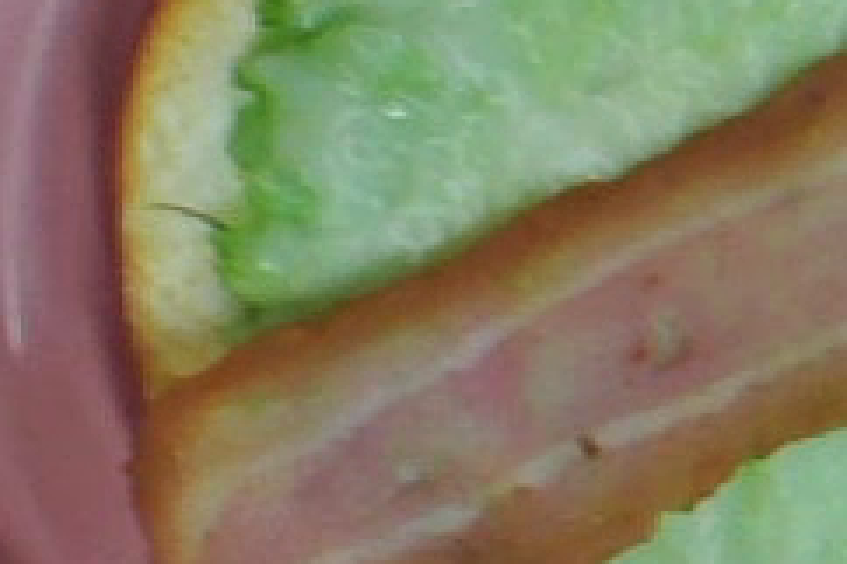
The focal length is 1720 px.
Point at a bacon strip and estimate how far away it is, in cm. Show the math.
Location: (432, 450)
Edge pixels: (541, 205), (683, 506)
Size in the image = sqrt((683 - 541)^2 + (506 - 205)^2) = 333 px
Physical size: about 4.2 cm
Depth = focal length * physical size / size in the image = 1720 * 4.2 / 333 = 21.7 cm
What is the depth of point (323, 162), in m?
0.222
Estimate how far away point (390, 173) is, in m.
0.223
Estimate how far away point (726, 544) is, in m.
0.231
